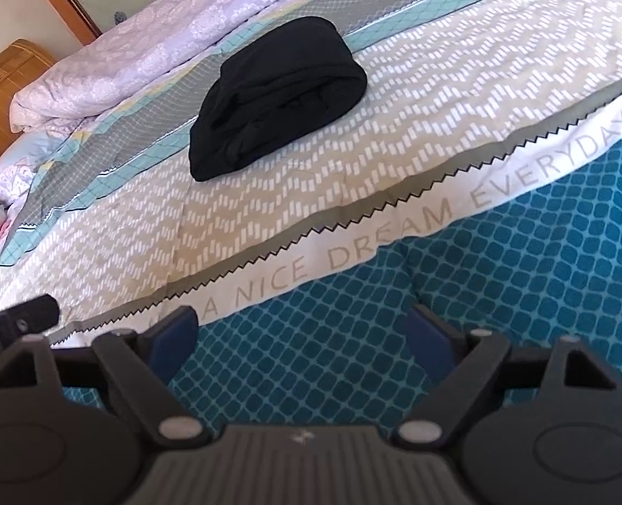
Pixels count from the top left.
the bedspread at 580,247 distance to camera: 18.5cm
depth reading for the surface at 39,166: 94.7cm
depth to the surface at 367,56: 44.8cm
